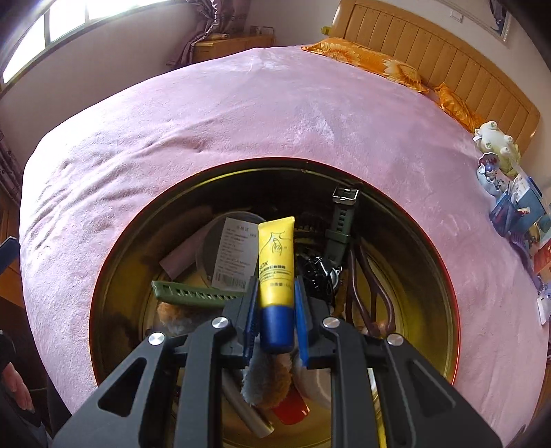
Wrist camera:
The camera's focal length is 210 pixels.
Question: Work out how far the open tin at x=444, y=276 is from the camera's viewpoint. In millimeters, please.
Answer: Around 131 mm.

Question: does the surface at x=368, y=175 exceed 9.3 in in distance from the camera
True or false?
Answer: True.

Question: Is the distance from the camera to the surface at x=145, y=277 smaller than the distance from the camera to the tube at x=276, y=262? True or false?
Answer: False.

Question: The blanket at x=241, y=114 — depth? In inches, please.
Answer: I'd estimate 14.8 in.

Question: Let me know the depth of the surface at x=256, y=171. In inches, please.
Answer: Its depth is about 7.3 in.

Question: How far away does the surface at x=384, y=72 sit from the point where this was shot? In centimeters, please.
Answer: I'd estimate 82.5 cm.

